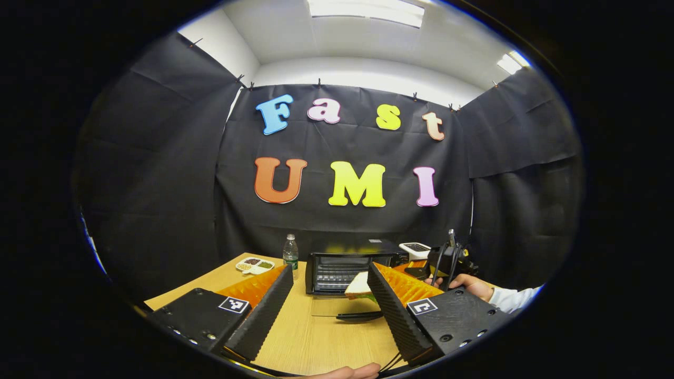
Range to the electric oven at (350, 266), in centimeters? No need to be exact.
67 centimetres
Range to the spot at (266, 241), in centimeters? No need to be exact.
88 centimetres
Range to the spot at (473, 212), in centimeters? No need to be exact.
89 centimetres
